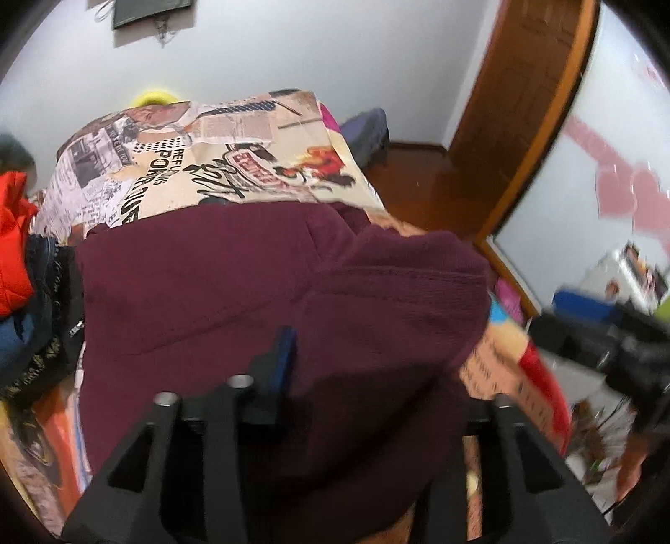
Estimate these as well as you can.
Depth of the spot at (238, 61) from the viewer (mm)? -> 888 millimeters.
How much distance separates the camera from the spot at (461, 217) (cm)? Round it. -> 139 centimeters.
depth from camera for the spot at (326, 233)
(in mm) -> 167 millimeters.
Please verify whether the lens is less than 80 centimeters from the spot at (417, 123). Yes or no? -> No.
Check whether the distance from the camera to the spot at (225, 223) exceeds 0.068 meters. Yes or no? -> Yes.
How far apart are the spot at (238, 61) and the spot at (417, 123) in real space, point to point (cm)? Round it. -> 136 centimeters.
